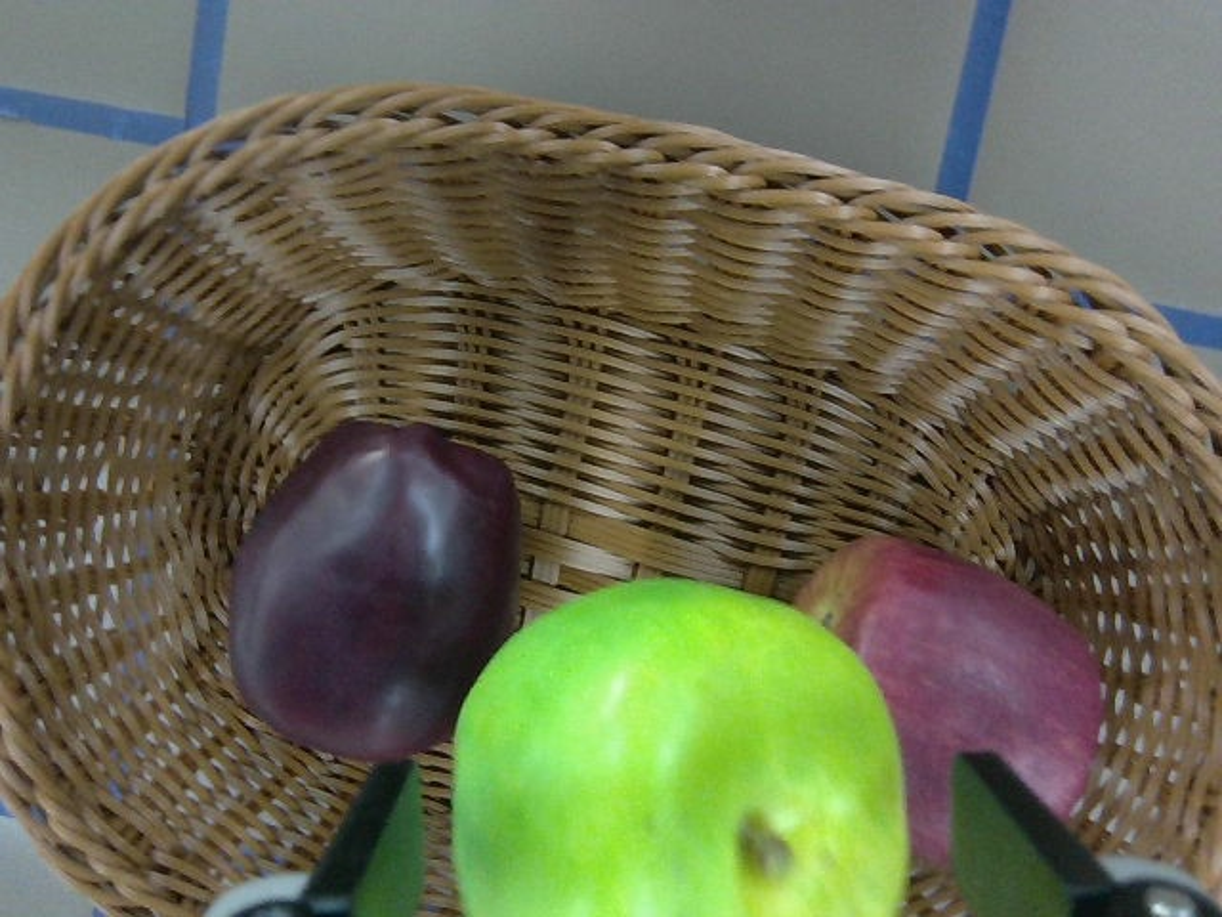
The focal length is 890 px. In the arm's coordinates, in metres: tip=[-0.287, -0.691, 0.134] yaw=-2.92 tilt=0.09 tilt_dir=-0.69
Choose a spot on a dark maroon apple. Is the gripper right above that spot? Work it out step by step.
Dark maroon apple: at (375, 568)
Where the gripper would land: (674, 625)
Gap right in the picture ≈ -0.074 m
Gap up in the picture ≈ 0.029 m
Picture right, in the arm's axes = (cos(yaw), sin(yaw)) = (cos(-2.92), sin(-2.92)) = (-0.976, -0.220)
Picture up, in the arm's axes = (-sin(yaw), cos(yaw)) = (0.220, -0.976)
Move = gap right * picture right + gap up * picture up = -0.074 * (-0.976, -0.220) + 0.029 * (0.220, -0.976) = (0.079, -0.012) m
New position = tip + move = (-0.287, -0.691) + (0.079, -0.012) = (-0.208, -0.703) m
Length of the move = sqrt(0.079^2 + (-0.012)^2) = 0.080 m
Lined up (within 0.02 m)? 0.080 >= 0.02, so no
